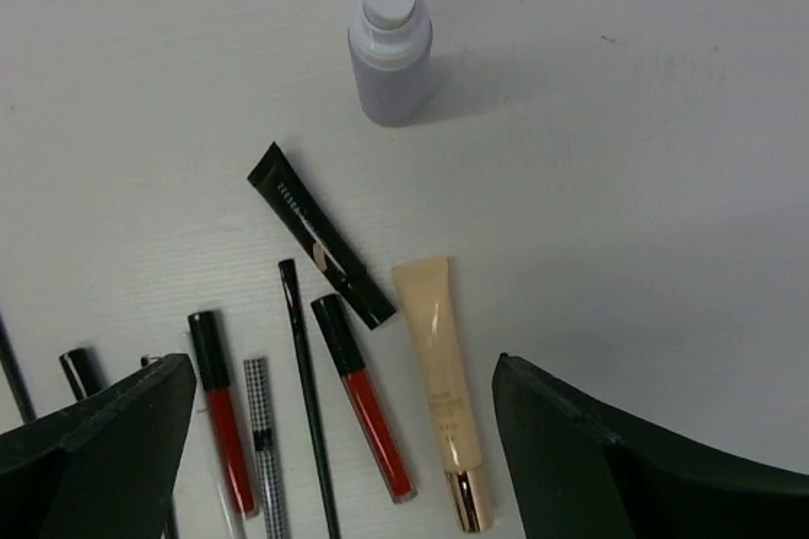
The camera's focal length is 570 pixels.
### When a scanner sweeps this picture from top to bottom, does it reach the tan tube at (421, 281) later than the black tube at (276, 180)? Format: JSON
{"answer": "yes"}

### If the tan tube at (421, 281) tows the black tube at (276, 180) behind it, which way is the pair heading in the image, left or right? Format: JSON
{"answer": "right"}

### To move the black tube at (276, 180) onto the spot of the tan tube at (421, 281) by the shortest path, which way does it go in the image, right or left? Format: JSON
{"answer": "right"}

